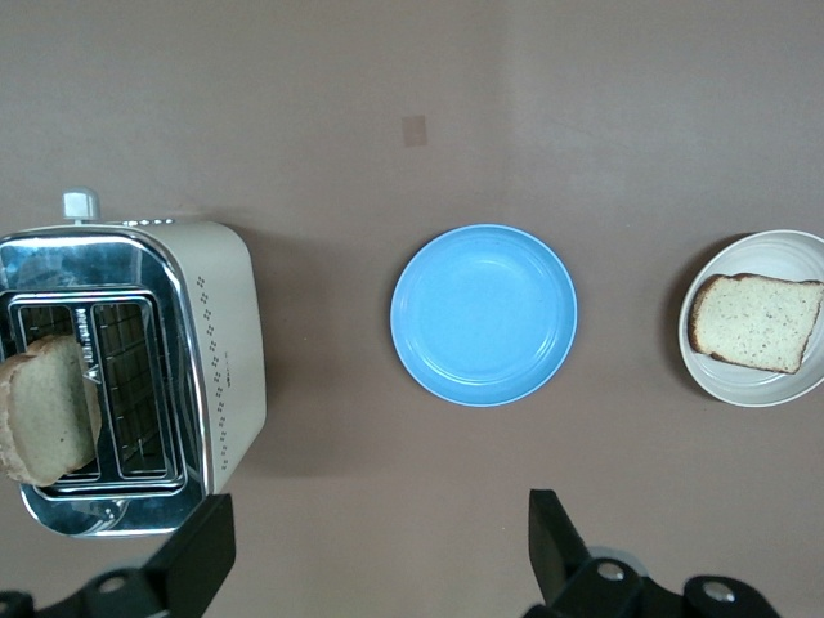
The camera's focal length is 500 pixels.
**Question:** Would a person carrying the toaster over to the blue plate at (484, 305) have to move it toward the right or the left side of the photo? Return JSON.
**Answer:** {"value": "right"}

**Question:** Answer farther or closer: relative to the camera, which way must the blue plate at (484, 305) move to reach the toaster? Return JSON.
**Answer:** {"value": "closer"}

**Question:** Toward the toasted slice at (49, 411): does the blue plate at (484, 305) go closer to the camera or farther from the camera? Return JSON.
**Answer:** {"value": "closer"}

